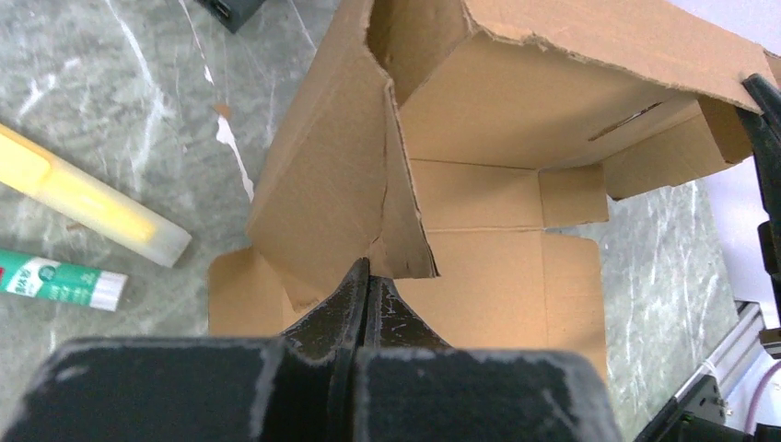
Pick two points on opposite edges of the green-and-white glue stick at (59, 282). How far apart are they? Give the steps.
Real size ≈ 1.8 cm
Endpoints: (56, 300), (64, 263)
Size in pixels = √((64 − 56)² + (300 − 263)²) = 38 px
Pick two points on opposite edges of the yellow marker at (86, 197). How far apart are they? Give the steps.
Real size ≈ 2.3 cm
Endpoints: (74, 219), (97, 179)
Size in pixels = √((97 − 74)² + (219 − 179)²) = 46 px
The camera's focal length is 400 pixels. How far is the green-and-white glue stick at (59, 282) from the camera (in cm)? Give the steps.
Depth = focal length × real size ÷ size in pixels = 400 × 1.8 ÷ 38 = 18.9 cm
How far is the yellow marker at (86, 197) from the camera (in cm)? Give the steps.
Depth = focal length × real size ÷ size in pixels = 400 × 2.3 ÷ 46 = 20.0 cm
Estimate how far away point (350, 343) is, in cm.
7.5
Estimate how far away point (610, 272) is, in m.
0.437
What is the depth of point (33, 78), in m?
0.208
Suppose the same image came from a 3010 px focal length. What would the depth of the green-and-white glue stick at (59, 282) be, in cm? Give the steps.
Depth = focal length × real size ÷ size in pixels = 3010 × 1.8 ÷ 38 = 142.6 cm
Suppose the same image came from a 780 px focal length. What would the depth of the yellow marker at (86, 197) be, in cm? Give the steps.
Depth = focal length × real size ÷ size in pixels = 780 × 2.3 ÷ 46 = 39.0 cm
